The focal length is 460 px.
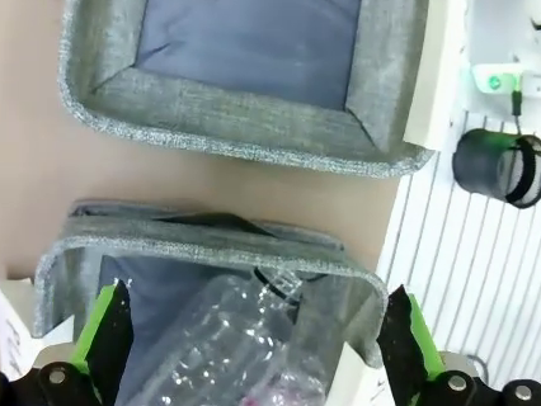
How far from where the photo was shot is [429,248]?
1.811 feet

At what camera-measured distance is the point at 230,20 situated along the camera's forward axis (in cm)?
32.2

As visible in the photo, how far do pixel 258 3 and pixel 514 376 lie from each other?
2.181ft

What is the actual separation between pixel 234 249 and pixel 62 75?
0.451 ft

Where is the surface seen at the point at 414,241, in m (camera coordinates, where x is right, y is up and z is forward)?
(0.177, -0.048, 0.545)

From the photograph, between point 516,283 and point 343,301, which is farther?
point 516,283

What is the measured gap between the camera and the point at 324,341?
1.169 ft

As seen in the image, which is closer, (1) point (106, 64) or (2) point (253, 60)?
(1) point (106, 64)

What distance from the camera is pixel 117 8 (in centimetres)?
29.0

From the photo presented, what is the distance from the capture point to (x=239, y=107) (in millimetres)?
318

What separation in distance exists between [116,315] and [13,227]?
255 millimetres

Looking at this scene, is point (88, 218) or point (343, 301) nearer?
point (88, 218)

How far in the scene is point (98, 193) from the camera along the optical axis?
33.5 cm

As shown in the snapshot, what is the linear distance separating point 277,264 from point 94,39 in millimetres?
188

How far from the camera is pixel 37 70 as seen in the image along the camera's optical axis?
308 millimetres

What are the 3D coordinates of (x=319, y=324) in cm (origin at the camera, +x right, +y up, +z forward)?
(4.0, -9.7, 36.0)

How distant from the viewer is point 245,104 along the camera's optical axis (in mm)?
321
